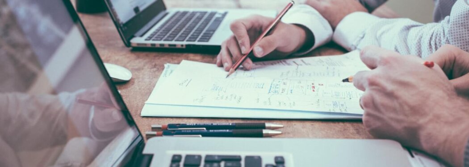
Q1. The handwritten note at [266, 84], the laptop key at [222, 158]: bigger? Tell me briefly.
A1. The handwritten note comes out bigger.

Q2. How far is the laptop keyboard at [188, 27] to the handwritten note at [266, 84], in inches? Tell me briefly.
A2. The distance is about 10.7 in.

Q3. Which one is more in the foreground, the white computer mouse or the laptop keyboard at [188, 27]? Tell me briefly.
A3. The nearer one is the white computer mouse.

